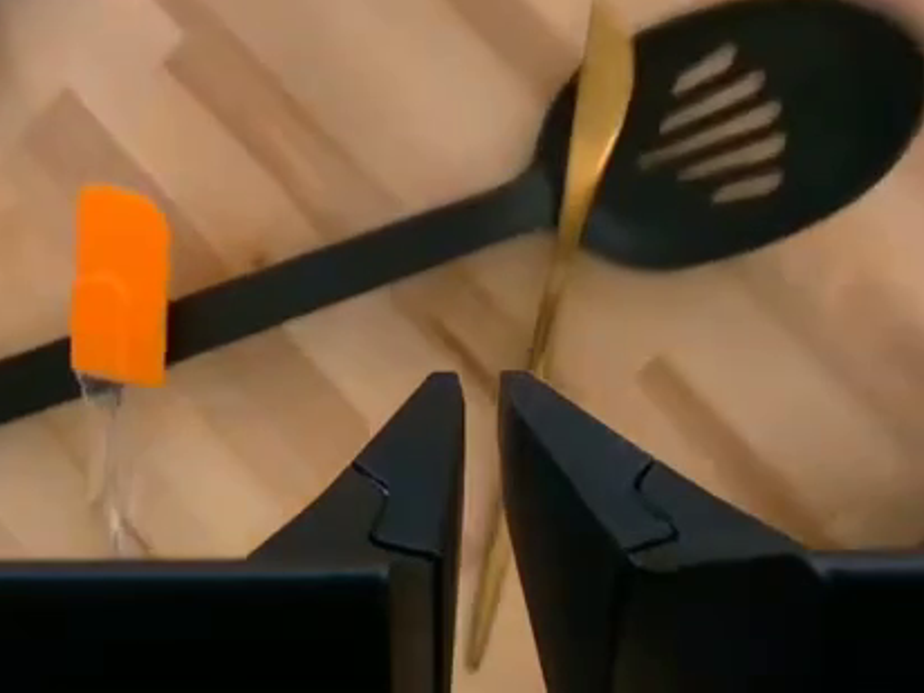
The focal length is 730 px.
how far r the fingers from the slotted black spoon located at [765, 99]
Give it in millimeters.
156
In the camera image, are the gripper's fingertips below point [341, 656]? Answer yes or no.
no
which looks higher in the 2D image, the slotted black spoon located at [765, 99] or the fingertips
the slotted black spoon located at [765, 99]
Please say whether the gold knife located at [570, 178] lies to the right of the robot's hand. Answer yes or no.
yes
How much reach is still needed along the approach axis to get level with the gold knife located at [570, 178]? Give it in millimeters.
123
